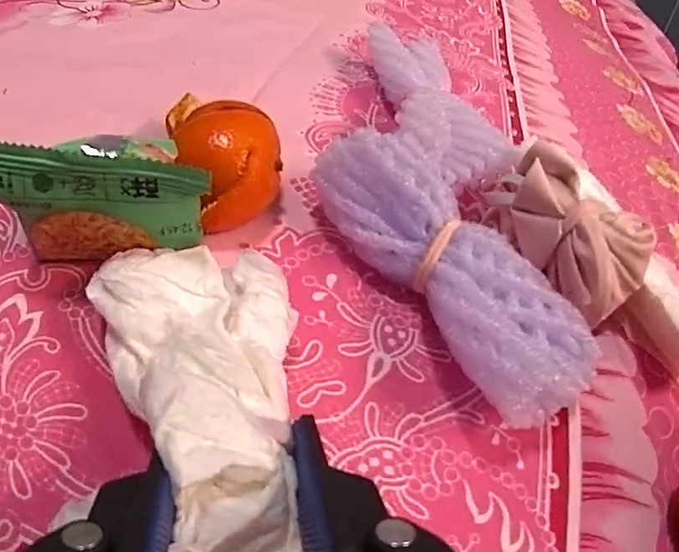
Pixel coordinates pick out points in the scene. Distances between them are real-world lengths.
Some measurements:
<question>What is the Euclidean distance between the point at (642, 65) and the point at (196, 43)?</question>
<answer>About 56.6 centimeters.</answer>
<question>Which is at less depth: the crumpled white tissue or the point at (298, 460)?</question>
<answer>The point at (298, 460) is the nearer one.</answer>
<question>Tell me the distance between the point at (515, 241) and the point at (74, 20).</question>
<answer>Straight line: 33.6 centimeters.</answer>
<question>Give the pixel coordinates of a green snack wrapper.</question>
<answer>(75, 193)</answer>
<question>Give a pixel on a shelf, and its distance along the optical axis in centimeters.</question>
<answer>I don't see a shelf.</answer>
